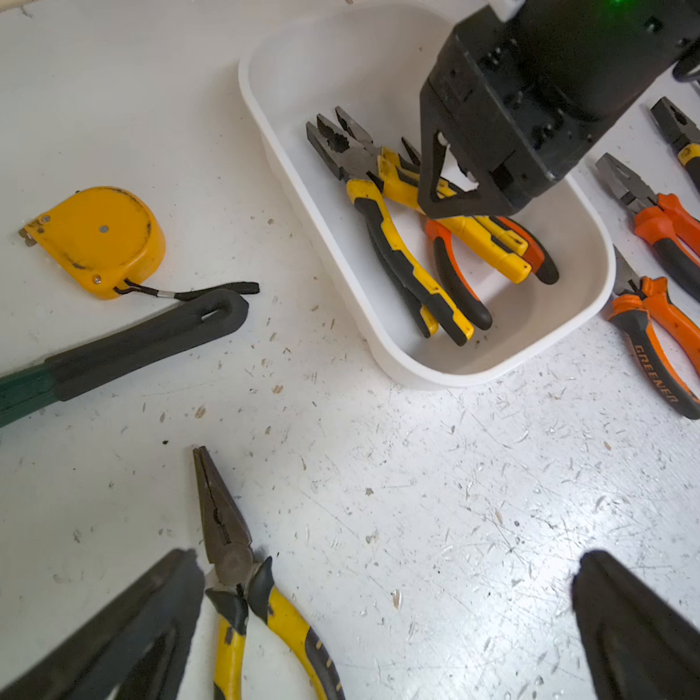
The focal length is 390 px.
> If only the left half of the picture were blacked out, would the yellow tape measure be mostly blacked out too?
yes
> Could a small leftward step, from the camera's view, help line the gripper up with the yellow tape measure?
yes
